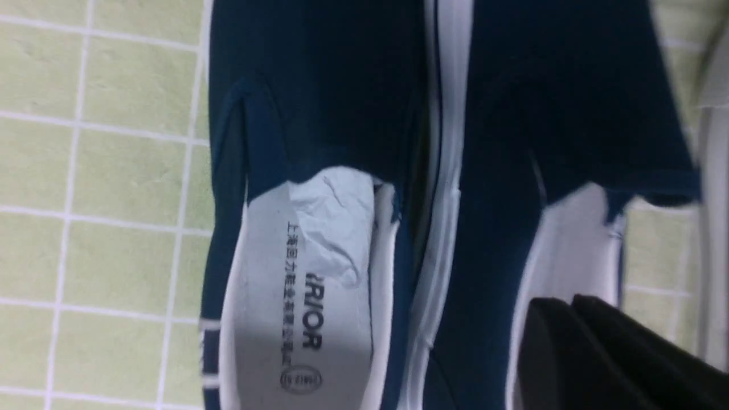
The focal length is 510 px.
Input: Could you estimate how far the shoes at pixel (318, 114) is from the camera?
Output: 6 inches
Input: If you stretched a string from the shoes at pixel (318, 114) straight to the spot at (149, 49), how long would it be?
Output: 4 inches
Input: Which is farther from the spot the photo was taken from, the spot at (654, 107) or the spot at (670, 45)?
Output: the spot at (670, 45)
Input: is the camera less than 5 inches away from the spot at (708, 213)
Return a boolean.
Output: false
